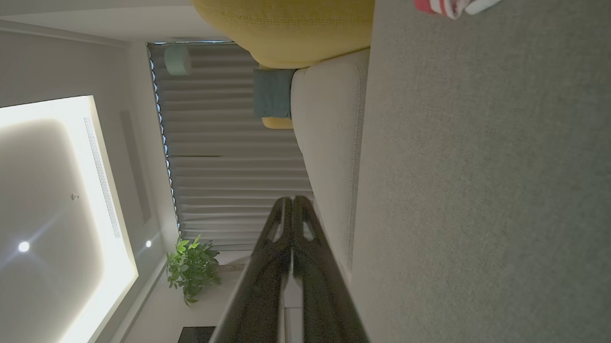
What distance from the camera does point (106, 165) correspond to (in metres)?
2.92

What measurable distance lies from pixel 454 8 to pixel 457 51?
0.086ft

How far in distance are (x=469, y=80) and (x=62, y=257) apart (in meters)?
3.28

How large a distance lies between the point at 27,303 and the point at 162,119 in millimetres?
2399

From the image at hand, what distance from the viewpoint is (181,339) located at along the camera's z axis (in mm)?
2757

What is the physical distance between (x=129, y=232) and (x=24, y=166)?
1.59m

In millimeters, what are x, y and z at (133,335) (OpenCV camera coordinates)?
(-1869, 1790, 2869)

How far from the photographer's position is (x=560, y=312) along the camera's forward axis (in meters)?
0.12

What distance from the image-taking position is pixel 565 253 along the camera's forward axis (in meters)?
0.12

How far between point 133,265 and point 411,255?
4.00 metres

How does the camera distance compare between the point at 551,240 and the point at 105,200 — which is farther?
the point at 105,200

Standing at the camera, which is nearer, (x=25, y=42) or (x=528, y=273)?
(x=528, y=273)

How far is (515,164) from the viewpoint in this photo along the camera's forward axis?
0.476ft

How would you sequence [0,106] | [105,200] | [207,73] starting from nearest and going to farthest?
[0,106], [105,200], [207,73]

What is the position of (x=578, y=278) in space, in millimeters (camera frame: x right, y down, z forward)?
(113, 44, 116)

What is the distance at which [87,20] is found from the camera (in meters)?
1.89

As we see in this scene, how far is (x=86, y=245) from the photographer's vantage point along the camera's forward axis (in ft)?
8.83

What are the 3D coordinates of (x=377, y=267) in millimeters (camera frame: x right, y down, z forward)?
(84, 112, 329)

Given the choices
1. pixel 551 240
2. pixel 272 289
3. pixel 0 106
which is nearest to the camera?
pixel 272 289

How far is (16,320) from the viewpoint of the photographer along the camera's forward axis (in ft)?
6.15

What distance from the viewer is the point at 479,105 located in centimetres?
16.8

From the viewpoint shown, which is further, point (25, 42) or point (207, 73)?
point (207, 73)

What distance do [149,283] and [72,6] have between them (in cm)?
329.0
